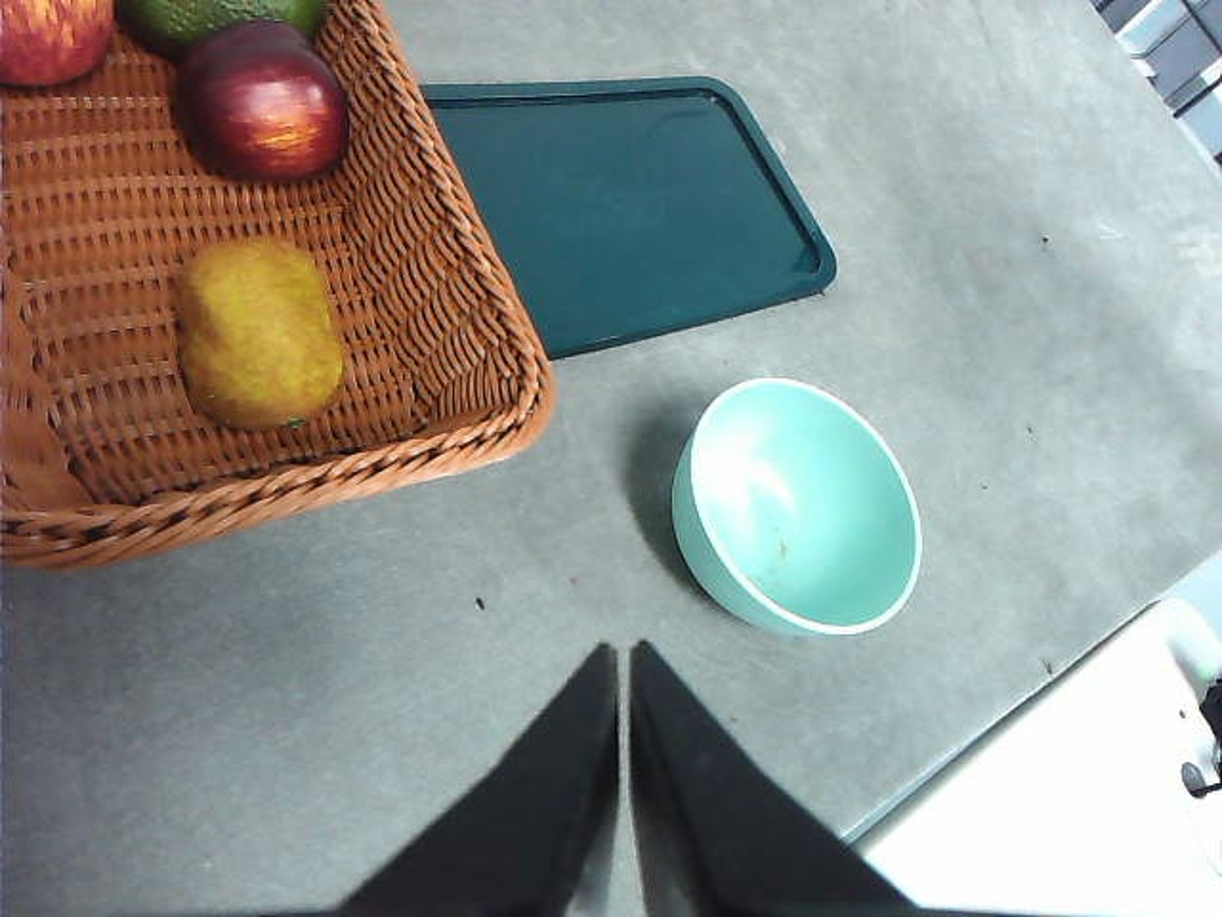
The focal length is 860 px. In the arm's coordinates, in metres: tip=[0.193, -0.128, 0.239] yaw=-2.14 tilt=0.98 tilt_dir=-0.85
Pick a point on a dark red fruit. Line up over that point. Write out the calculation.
Dark red fruit: pixel (264, 98)
Where the gripper would land: (379, 869)
Gap right in the picture: about -0.095 m
Gap up in the picture: about 0.255 m
Picture right, in the arm's axes = (cos(yaw), sin(yaw)) = (cos(-2.14), sin(-2.14)) = (-0.539, -0.842)
Picture up, in the arm's axes = (-sin(yaw), cos(yaw)) = (0.842, -0.539)
Move = gap right * picture right + gap up * picture up = -0.095 * (-0.539, -0.842) + 0.255 * (0.842, -0.539) = (0.266, -0.057) m
Target = tip + move = (0.193, -0.128) + (0.266, -0.057) = (0.459, -0.185) m
Length of the move = sqrt(0.266^2 + (-0.057)^2) = 0.272 m
Lined up before moving (within 0.02 m)? 0.272 >= 0.02, so no
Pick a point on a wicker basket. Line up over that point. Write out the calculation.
Wicker basket: pixel (115, 480)
Where the gripper would land: (379, 869)
Gap right in the picture: about -0.111 m
Gap up in the picture: about 0.116 m
Picture right, in the arm's axes = (cos(yaw), sin(yaw)) = (cos(-2.14), sin(-2.14)) = (-0.539, -0.842)
Picture up, in the arm's axes = (-sin(yaw), cos(yaw)) = (0.842, -0.539)
Move = gap right * picture right + gap up * picture up = -0.111 * (-0.539, -0.842) + 0.116 * (0.842, -0.539) = (0.158, 0.031) m
Target = tip + move = (0.193, -0.128) + (0.158, 0.031) = (0.351, -0.097) m
Length of the move = sqrt(0.158^2 + 0.031^2) = 0.161 m
Lined up before moving (within 0.02 m)? 0.161 >= 0.02, so no
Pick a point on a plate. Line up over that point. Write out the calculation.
Plate: pixel (621, 201)
Where the gripper would land: (379, 869)
Gap right in the picture: about 0.079 m
Gap up in the picture: about 0.339 m
Picture right, in the arm's axes = (cos(yaw), sin(yaw)) = (cos(-2.14), sin(-2.14)) = (-0.539, -0.842)
Picture up, in the arm's axes = (-sin(yaw), cos(yaw)) = (0.842, -0.539)
Move = gap right * picture right + gap up * picture up = 0.079 * (-0.539, -0.842) + 0.339 * (0.842, -0.539) = (0.243, -0.249) m
Target = tip + move = (0.193, -0.128) + (0.243, -0.249) = (0.436, -0.377) m
Length of the move = sqrt(0.243^2 + (-0.249)^2) = 0.348 m
Lined up before moving (within 0.02 m)? 0.348 >= 0.02, so no
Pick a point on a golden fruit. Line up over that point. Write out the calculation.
Golden fruit: pixel (260, 335)
Where the gripper would land: (379, 869)
Gap right in the picture: about -0.074 m
Gap up in the picture: about 0.152 m
Picture right, in the arm's axes = (cos(yaw), sin(yaw)) = (cos(-2.14), sin(-2.14)) = (-0.539, -0.842)
Picture up, in the arm's axes = (-sin(yaw), cos(yaw)) = (0.842, -0.539)
Move = gap right * picture right + gap up * picture up = -0.074 * (-0.539, -0.842) + 0.152 * (0.842, -0.539) = (0.168, -0.020) m
Target = tip + move = (0.193, -0.128) + (0.168, -0.020) = (0.361, -0.148) m
Length of the move = sqrt(0.168^2 + (-0.020)^2) = 0.169 m
Lined up before moving (within 0.02 m)? 0.169 >= 0.02, so no
